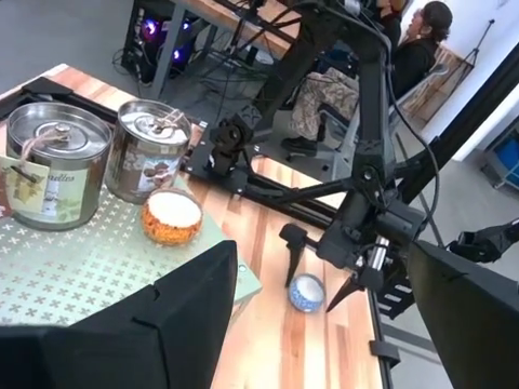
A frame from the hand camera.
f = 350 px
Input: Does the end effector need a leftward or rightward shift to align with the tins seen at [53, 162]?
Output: left
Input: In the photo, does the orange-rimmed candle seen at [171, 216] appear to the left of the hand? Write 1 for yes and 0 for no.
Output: 1
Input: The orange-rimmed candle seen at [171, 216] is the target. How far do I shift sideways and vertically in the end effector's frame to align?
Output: 5.5 in to the left / 3.5 in down
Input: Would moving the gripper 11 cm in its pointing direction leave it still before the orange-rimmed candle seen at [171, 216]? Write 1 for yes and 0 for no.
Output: 1
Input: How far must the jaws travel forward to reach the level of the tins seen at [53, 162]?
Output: about 6.9 in
